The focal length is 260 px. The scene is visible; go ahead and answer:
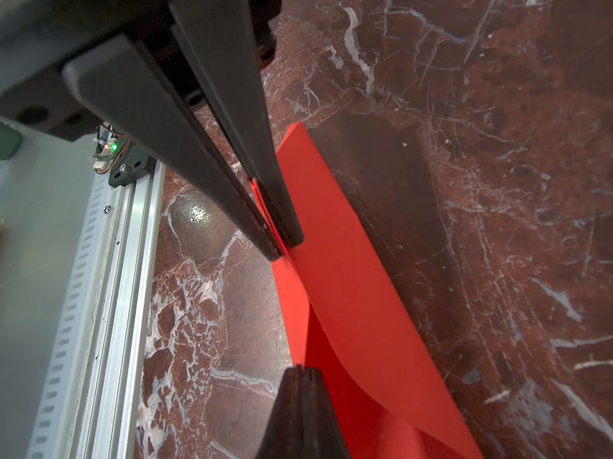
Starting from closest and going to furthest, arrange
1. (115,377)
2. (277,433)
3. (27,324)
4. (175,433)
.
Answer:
1. (277,433)
2. (175,433)
3. (115,377)
4. (27,324)

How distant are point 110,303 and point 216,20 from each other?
0.900 ft

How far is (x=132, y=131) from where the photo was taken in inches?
2.80

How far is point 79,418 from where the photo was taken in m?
0.216

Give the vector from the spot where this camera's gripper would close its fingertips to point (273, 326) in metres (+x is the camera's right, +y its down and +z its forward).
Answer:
(-0.021, 0.010, 0.080)

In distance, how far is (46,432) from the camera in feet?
0.734

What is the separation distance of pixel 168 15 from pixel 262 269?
0.149 metres

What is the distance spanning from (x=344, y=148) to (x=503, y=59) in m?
0.114

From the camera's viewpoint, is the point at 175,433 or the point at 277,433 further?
the point at 175,433

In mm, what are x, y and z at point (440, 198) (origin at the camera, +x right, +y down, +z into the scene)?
(82, -18, 160)

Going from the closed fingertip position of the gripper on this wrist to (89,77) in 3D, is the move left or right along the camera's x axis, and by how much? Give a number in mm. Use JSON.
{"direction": "left", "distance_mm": 53}

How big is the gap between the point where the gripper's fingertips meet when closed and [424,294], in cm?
8.7

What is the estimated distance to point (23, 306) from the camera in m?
0.312

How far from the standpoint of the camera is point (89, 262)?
28.5 cm

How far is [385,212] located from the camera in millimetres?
171

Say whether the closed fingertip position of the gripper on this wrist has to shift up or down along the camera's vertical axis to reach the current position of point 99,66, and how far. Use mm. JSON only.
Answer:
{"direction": "up", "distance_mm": 90}

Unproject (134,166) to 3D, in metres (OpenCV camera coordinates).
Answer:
(-0.203, -0.069, 0.299)

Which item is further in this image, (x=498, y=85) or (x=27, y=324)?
(x=27, y=324)

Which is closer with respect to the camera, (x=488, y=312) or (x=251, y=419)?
(x=488, y=312)

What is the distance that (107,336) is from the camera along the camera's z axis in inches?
9.33

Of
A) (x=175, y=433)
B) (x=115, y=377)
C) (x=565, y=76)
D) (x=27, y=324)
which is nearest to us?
(x=565, y=76)

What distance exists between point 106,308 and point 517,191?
34.4 cm

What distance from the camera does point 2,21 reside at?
0.195 feet

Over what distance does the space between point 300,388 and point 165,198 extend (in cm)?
25.5

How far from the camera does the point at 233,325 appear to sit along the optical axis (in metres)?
0.188

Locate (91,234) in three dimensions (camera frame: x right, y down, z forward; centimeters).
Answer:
(-25.6, 0.5, 30.2)
